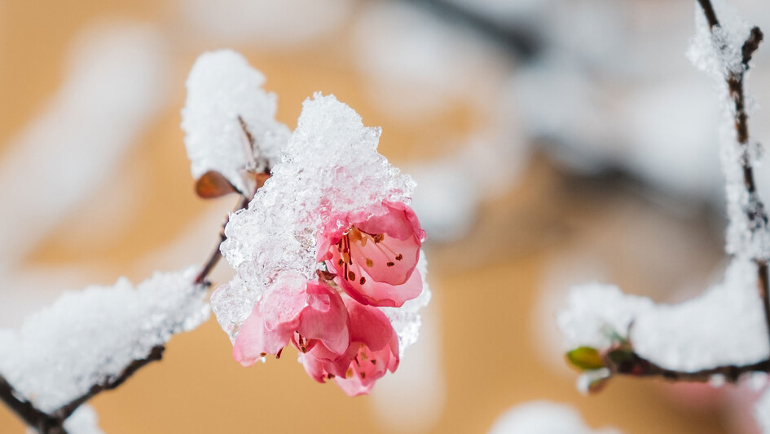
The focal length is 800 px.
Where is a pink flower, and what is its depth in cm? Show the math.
Pixel: (293, 321)
Edge pixels: (235, 338), (344, 305)
Apparent span = √((344 − 235)² + (338 − 305)²) = 114 px
Physical span ≈ 2.6 cm
Depth = focal length × physical span ÷ apparent span = 800 × 2.6 ÷ 114 = 18.2 cm
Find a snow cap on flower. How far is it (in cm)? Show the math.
Pixel: (309, 209)
Edge pixels: (228, 334), (367, 128)
Apparent span = √((367 − 228)² + (334 − 128)²) = 249 px
Physical span ≈ 5.7 cm
Depth = focal length × physical span ÷ apparent span = 800 × 5.7 ÷ 249 = 18.3 cm
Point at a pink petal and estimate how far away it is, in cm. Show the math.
Pixel: (383, 291)
Edge pixels: (345, 291), (421, 290)
Apparent span = √((421 − 345)² + (291 − 290)²) = 76 px
Physical span ≈ 1.8 cm
Depth = focal length × physical span ÷ apparent span = 800 × 1.8 ÷ 76 = 18.9 cm
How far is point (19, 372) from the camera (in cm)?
22.8
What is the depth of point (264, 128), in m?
0.227
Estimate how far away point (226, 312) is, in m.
0.188
